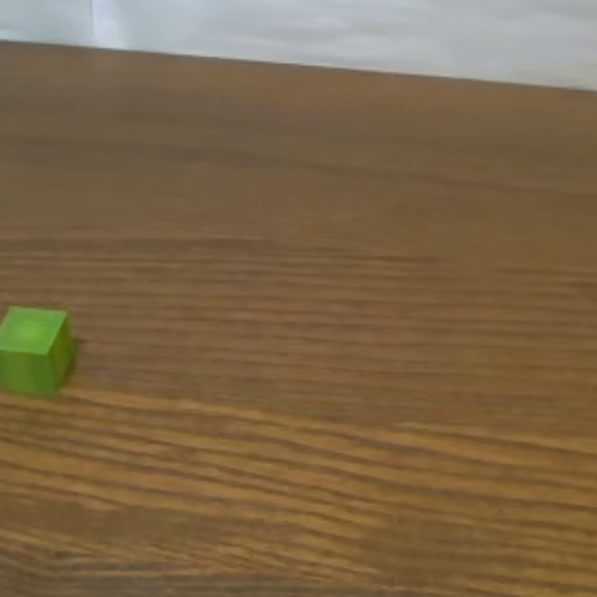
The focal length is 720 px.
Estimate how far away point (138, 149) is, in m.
0.497
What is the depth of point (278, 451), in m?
0.297
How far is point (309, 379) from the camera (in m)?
0.331
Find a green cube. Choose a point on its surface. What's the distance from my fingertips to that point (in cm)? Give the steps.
Where the fingertips would meet: at (287, 431), depth ≈ 9.9 cm
Green cube: at (33, 344), depth ≈ 31.0 cm
Ahead = object depth − fingertip depth = 31.0 − 9.9 = 21.1 cm
Right of the fingertips ≈ -10.9 cm
Down from the fingertips ≈ 2.7 cm
Total distance = √(ahead² + right² + down²) = √(21.1² + (-10.9)² + 2.7²) = 23.9 cm
